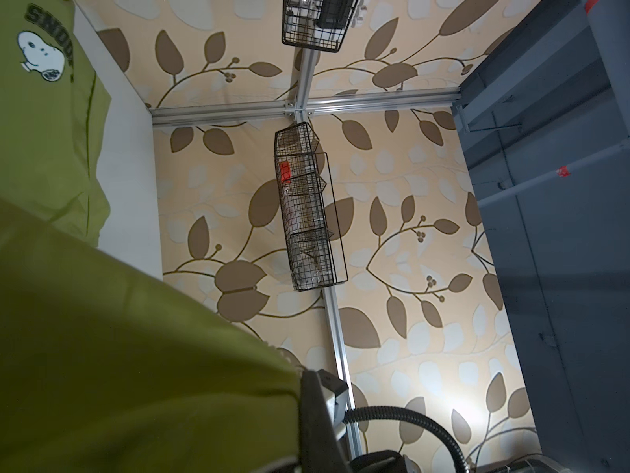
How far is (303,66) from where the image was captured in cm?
64.8

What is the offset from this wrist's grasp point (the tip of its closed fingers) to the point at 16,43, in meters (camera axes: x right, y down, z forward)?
(-0.206, -0.180, 0.080)

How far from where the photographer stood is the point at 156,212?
62.7cm

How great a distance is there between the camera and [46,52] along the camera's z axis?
0.194 metres

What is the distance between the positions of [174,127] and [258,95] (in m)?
0.261

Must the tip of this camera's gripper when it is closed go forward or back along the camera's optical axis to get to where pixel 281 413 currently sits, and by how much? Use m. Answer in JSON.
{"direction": "back", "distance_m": 0.023}

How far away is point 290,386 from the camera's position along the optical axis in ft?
0.287

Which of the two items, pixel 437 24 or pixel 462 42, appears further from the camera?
pixel 462 42

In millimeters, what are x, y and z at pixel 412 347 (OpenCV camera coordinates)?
(270, 289, 755)

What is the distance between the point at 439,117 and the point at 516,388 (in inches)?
31.54

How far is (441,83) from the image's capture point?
34.34 inches

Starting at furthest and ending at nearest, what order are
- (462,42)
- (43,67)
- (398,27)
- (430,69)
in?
(430,69)
(462,42)
(398,27)
(43,67)

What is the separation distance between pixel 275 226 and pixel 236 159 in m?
0.222

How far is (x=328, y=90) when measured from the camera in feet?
2.567

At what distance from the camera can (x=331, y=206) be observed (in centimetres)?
78.3

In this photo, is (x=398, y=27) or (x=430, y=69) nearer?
(x=398, y=27)

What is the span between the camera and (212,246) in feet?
2.329

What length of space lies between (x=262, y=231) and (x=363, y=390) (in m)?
0.485

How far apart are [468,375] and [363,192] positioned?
56.5 cm

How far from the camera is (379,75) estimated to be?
30.28 inches

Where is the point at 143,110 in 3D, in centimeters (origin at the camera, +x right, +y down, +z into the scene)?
(-42.4, -29.1, 62.3)

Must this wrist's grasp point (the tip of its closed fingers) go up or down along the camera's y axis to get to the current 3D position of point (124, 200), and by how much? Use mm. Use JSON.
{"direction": "up", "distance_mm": 115}

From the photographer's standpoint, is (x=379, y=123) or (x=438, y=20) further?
(x=379, y=123)

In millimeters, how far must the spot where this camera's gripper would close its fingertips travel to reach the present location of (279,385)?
6

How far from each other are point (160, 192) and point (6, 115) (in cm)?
56.8

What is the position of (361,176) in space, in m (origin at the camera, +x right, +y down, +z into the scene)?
(0.139, -0.172, 0.817)

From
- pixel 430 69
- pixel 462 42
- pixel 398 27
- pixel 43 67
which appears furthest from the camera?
pixel 430 69
